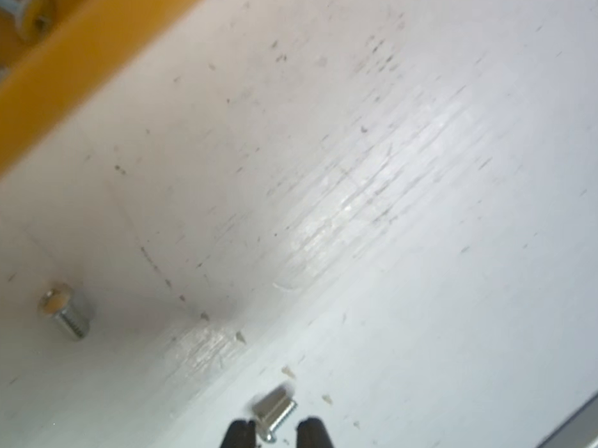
- Range to the point at 398,236, in meters? Tell me briefly.
- About 0.127 meters from the camera.
- How far does the camera sit from the point at 556,156, in meters? Tell me briefly.
- 0.130 meters or so.
- How far into the scene is the point at 336,344, counting from the camera, in meters? Tell me briefly.
- 0.132 meters.
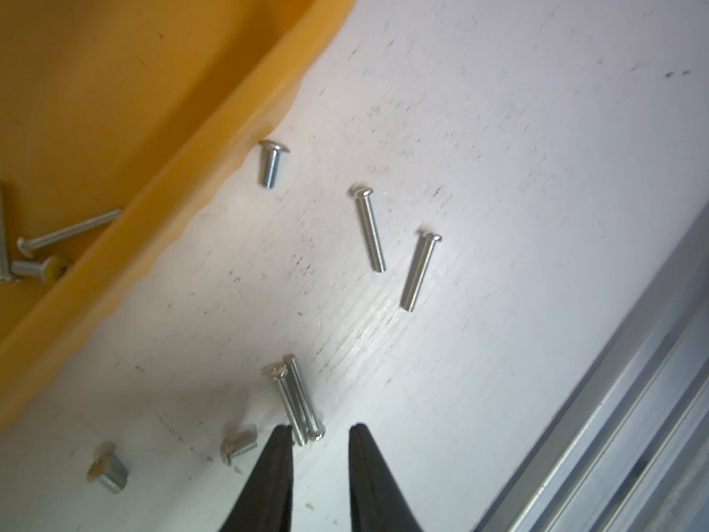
- Range to the point at 407,317, in meters? Tell me briefly.
- About 0.131 meters from the camera.
- How far does the camera sit from the point at 24,53, in meters? Tell me briefly.
- 0.085 meters or so.
- How far into the scene is the point at 651,256, counting from the camera, in meters? Tell me briefly.
- 0.162 meters.
